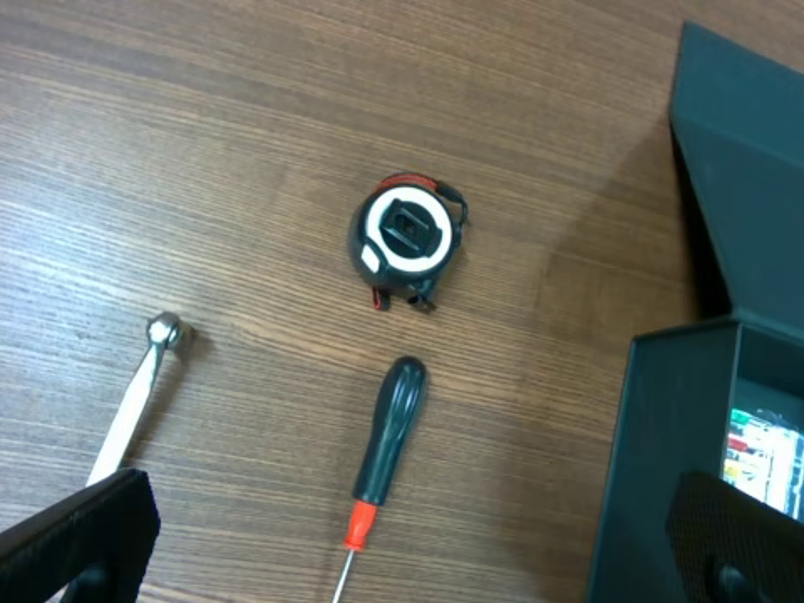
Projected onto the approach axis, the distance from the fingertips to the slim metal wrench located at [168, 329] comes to 14 cm.
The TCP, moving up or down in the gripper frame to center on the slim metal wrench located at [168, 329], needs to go 5 cm down.
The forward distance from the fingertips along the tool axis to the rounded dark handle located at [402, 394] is 16 cm.
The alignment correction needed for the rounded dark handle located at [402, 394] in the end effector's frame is 1 cm left and 9 cm down.
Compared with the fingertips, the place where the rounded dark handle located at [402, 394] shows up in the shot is higher.
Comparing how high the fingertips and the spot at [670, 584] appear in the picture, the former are higher.
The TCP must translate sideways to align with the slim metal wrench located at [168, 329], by 11 cm left.
